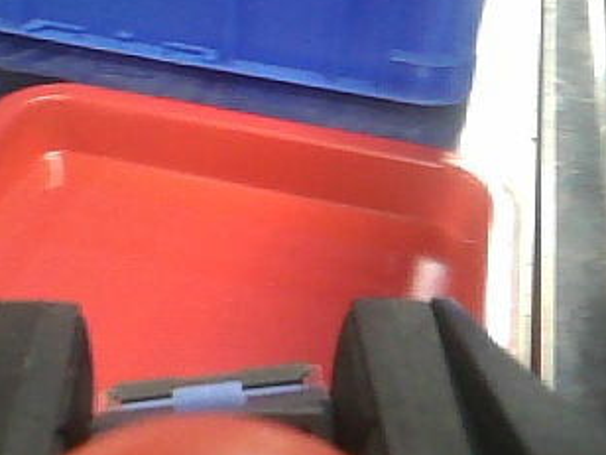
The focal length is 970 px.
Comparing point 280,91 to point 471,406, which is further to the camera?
point 280,91

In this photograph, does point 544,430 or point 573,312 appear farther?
point 573,312

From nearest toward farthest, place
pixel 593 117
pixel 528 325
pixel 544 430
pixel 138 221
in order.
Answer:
pixel 544 430
pixel 528 325
pixel 138 221
pixel 593 117

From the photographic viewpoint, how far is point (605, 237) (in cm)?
46.2

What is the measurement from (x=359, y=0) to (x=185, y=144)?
133 mm

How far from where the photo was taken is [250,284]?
439mm

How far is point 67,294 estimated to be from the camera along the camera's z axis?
1.388 ft

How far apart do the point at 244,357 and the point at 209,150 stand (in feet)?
0.412

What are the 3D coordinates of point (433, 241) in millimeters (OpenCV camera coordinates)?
(61, 6, 474)

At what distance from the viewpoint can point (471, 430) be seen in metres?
0.103

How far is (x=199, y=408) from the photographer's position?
0.121m

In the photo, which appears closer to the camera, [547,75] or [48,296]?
[48,296]

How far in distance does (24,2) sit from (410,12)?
238 millimetres

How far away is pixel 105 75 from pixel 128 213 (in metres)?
0.138

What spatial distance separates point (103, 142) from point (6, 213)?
0.065 metres

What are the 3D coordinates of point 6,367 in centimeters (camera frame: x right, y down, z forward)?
(-3.2, 1.5, 10.6)

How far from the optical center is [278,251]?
45.8 centimetres

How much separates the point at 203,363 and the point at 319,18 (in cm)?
23.3

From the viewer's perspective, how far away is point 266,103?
1.834 feet

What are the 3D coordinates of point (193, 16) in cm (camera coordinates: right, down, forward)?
(-6.5, -12.5, 56.6)

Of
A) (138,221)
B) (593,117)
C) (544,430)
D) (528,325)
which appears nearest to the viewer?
(544,430)

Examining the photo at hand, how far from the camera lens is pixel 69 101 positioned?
0.491 metres

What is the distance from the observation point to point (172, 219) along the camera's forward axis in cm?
46.8
